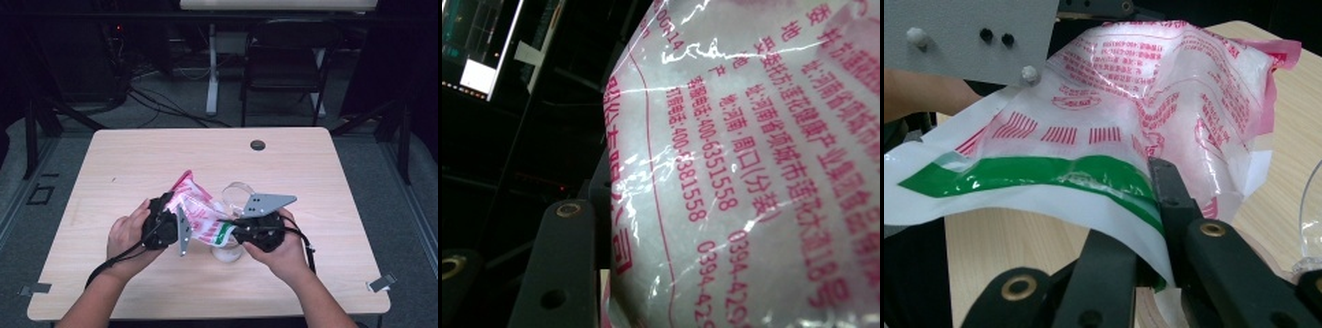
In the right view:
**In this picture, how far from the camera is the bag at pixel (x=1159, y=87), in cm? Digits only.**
14

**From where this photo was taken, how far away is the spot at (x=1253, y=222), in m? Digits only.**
0.27

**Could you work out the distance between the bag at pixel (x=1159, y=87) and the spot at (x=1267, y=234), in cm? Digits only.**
20

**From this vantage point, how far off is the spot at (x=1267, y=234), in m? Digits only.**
0.26

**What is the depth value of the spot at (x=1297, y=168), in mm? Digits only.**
315

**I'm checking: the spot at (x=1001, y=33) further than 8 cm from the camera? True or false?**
true

